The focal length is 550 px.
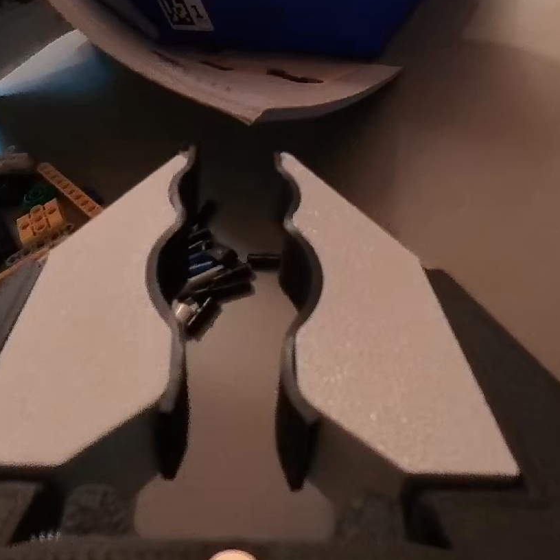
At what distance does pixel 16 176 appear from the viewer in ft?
1.044

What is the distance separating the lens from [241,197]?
260 mm

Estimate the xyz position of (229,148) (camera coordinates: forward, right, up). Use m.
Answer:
(0.286, -0.028, 0.072)

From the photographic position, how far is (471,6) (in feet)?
0.987

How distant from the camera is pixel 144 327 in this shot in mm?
82

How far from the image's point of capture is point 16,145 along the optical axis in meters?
0.351

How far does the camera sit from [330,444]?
0.074 meters

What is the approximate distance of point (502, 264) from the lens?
202 millimetres

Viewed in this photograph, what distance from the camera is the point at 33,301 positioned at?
0.279 feet

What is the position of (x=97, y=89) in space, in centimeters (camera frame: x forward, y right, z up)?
(36.8, -13.0, 13.7)

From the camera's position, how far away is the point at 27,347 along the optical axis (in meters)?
0.078
